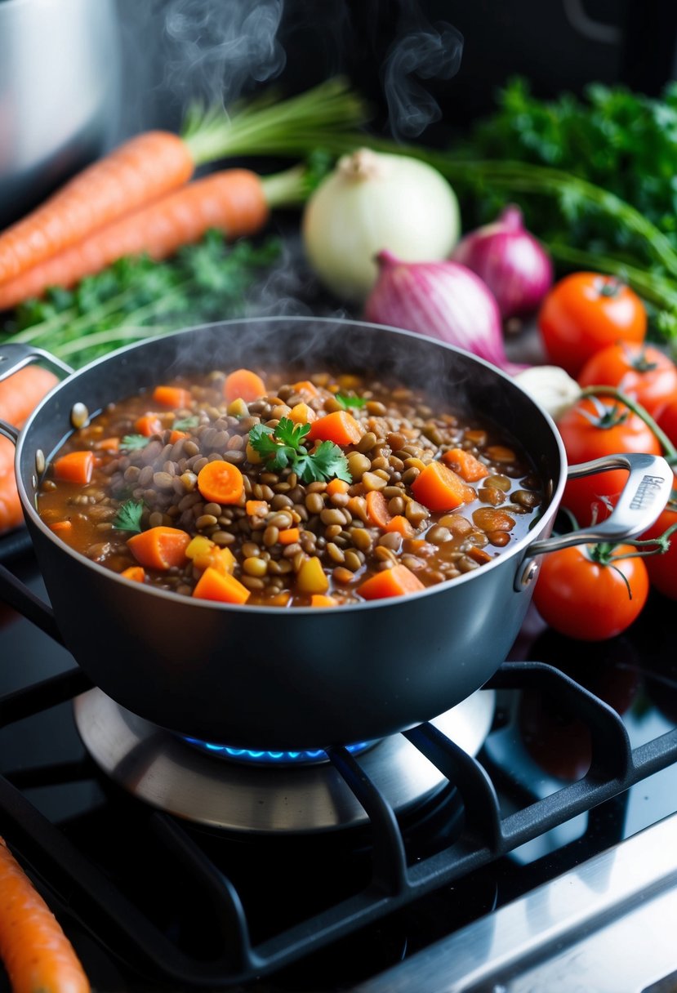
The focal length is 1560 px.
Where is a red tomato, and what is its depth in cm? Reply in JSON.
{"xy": [595, 443], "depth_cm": 70.8}
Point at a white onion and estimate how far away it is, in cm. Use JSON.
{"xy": [376, 220], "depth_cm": 86.0}
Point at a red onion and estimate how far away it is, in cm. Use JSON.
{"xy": [438, 305], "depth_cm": 78.4}
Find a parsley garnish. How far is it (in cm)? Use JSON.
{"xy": [297, 454], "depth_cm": 57.0}
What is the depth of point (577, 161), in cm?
90.7
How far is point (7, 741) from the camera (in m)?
0.596
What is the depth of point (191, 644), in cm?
50.3
